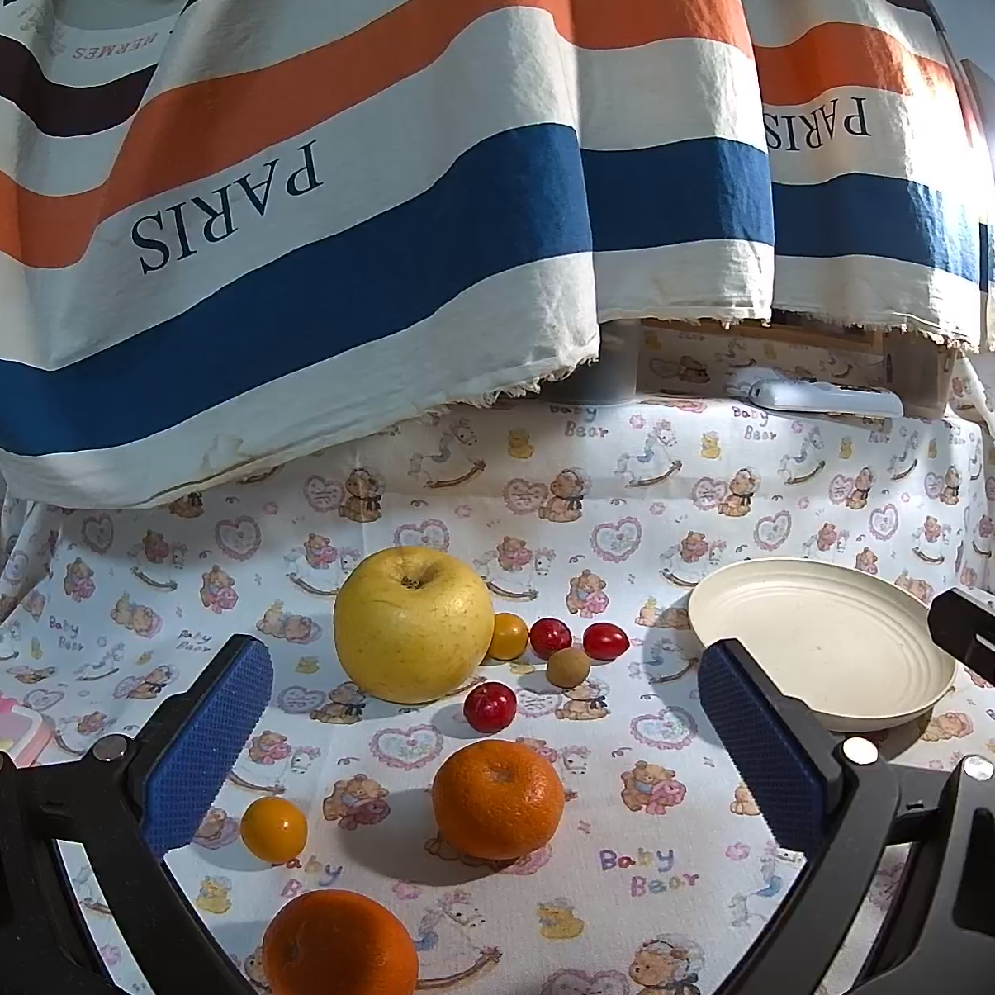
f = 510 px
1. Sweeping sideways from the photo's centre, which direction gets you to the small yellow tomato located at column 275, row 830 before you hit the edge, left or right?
left
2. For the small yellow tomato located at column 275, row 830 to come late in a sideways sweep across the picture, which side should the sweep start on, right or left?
right
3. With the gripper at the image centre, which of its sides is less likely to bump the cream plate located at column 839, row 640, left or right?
left
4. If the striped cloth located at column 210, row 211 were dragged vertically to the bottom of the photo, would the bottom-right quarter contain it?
no
